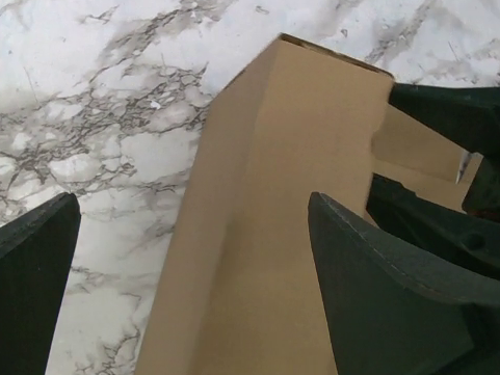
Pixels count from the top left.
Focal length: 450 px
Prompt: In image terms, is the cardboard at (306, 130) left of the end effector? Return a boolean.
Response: false

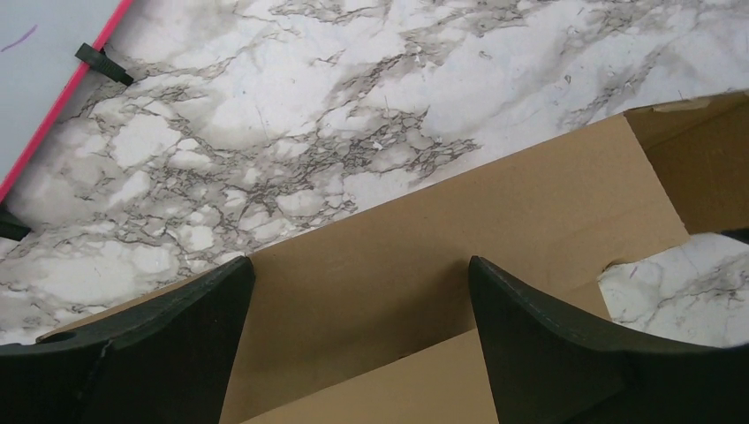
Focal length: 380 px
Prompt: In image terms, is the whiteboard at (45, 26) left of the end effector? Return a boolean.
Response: true

